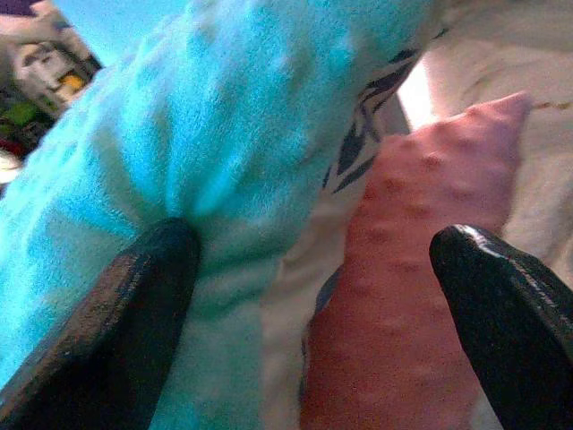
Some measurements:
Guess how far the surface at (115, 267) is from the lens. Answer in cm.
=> 7.3 cm.
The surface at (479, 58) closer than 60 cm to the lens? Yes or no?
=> No.
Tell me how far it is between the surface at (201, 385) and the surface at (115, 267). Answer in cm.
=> 3.7 cm.
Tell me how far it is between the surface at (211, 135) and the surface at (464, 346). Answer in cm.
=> 8.1 cm.
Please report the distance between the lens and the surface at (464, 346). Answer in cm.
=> 8.9 cm.
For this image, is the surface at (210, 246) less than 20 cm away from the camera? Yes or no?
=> Yes.
